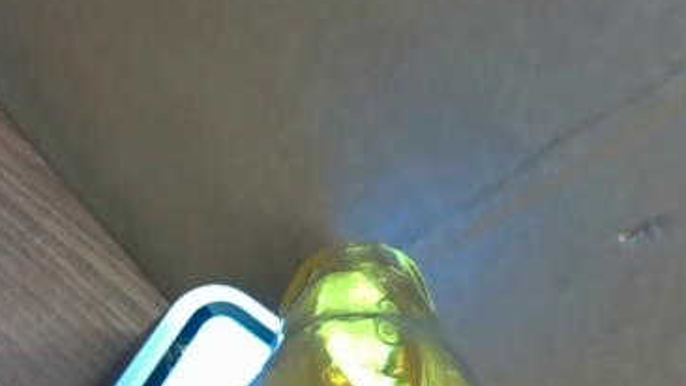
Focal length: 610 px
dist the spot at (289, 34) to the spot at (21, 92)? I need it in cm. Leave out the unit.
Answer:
18.1
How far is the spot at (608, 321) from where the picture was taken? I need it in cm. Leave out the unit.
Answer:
23.6
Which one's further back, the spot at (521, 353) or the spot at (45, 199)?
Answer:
spot at (45, 199)
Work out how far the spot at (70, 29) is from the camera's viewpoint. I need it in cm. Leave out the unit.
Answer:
32.0
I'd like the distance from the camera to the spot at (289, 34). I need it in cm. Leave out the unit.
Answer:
26.2
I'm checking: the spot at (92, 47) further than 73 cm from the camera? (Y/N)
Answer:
N.
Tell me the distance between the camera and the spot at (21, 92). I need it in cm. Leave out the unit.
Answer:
35.1
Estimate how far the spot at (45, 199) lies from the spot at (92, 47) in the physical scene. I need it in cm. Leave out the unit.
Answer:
8.4
